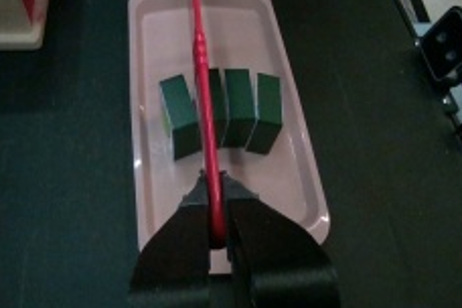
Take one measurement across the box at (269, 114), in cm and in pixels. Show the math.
Physical span ≈ 1.9 cm
Opposite edges: (255, 112), (281, 116)
Span in pixels = √((281 - 255)² + (116 - 112)²) = 26 px
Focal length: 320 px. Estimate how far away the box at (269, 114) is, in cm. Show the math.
Distance = focal length × physical span / span in pixels = 320 × 1.9 / 26 = 23.4 cm
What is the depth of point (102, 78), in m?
0.27
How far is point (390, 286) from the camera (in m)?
0.23
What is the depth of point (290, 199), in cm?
24.7
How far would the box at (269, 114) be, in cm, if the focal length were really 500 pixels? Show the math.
Distance = focal length × physical span / span in pixels = 500 × 1.9 / 26 = 36.5 cm
